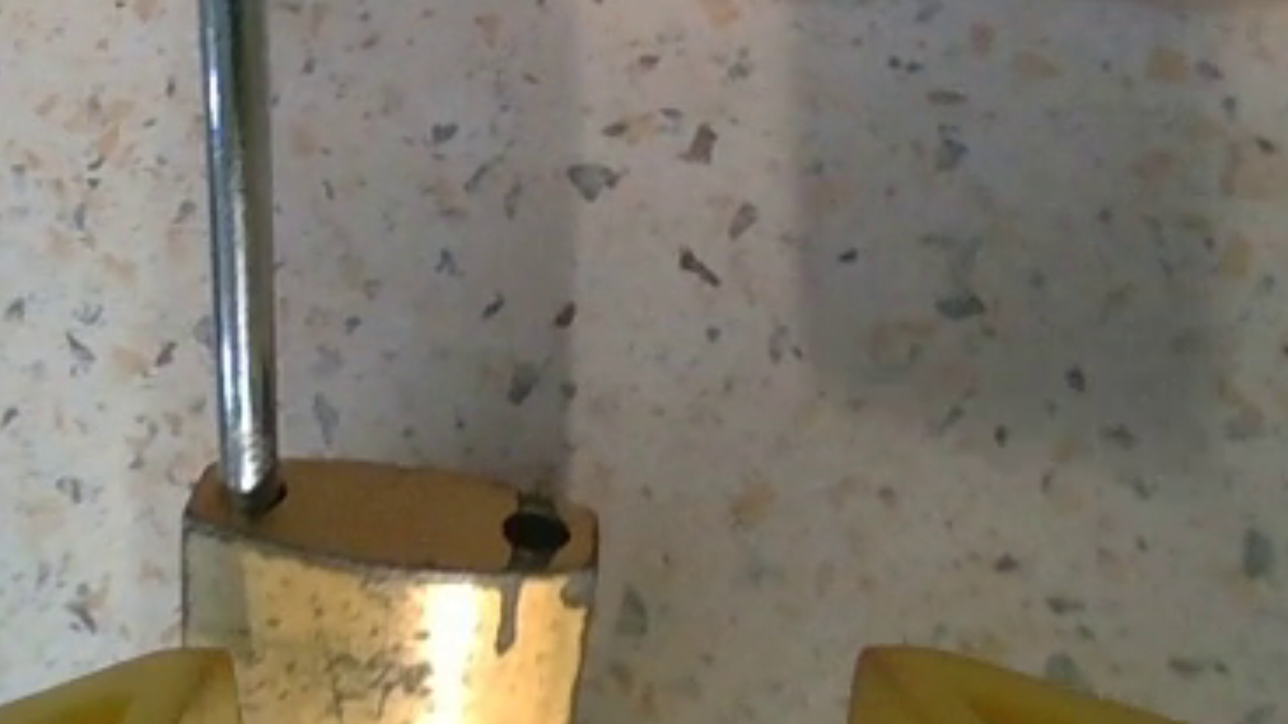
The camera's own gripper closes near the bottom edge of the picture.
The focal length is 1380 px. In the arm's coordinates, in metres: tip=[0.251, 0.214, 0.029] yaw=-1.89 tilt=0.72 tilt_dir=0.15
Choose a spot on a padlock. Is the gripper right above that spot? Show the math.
Padlock: pixel (397, 634)
Where the gripper would land: (579, 700)
Error right in the image ≈ -0.010 m
Error up in the image ≈ 0.005 m
Image right, in the arm's axes = (cos(yaw), sin(yaw)) = (cos(-1.89), sin(-1.89)) = (-0.314, -0.949)
Image up, in the arm's axes = (-sin(yaw), cos(yaw)) = (0.949, -0.314)
Move = error right × image right + error up × image up = -0.010 × (-0.314, -0.949) + 0.005 × (0.949, -0.314) = (0.008, 0.008) m
Goal = tip + move = (0.251, 0.214) + (0.008, 0.008) = (0.259, 0.222) m
Distance to move = √(0.008² + 0.008²) = 0.011 m
Lined up (within 0.02 m)? 0.011 < 0.02, so yes
